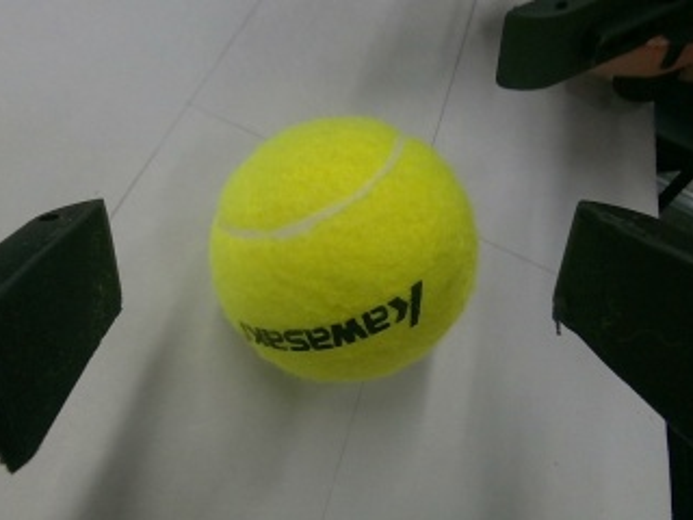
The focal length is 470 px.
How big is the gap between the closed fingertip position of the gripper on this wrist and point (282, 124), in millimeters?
89

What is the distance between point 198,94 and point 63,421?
0.12 meters

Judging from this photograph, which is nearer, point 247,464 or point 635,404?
point 247,464

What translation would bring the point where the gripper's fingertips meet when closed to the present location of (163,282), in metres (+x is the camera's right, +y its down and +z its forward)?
(-0.051, 0.012, 0.031)

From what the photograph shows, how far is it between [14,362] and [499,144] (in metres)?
0.20

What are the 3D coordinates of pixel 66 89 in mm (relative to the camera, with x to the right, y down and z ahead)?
(-98, -60, 156)

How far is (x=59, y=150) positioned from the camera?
0.477 feet

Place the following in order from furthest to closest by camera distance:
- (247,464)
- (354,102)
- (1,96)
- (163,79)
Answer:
(354,102) > (163,79) > (1,96) > (247,464)

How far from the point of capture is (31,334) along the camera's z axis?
61 mm

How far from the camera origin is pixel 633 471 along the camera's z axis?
6.41 inches

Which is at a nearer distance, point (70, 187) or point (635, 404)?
point (70, 187)

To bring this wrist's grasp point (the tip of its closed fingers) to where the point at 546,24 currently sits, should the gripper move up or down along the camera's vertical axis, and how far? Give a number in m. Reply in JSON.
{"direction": "up", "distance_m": 0.054}

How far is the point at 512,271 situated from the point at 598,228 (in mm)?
102

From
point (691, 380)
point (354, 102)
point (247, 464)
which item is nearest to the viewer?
point (691, 380)

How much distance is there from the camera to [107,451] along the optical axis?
11.5 cm

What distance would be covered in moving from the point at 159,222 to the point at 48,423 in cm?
9.1

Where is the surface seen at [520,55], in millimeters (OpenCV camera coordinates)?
(46, -55, 129)

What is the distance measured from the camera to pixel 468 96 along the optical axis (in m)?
0.22

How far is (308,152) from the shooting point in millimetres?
102

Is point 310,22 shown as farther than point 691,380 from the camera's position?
Yes

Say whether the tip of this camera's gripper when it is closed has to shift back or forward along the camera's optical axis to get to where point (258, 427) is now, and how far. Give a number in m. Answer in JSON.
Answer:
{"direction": "forward", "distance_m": 0.023}

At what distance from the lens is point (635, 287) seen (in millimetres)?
78

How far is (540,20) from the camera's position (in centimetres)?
12.0

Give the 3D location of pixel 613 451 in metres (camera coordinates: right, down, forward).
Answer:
(0.089, 0.064, 0.164)

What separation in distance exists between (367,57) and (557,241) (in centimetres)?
11.4

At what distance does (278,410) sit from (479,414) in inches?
2.58

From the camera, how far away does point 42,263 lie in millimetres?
64
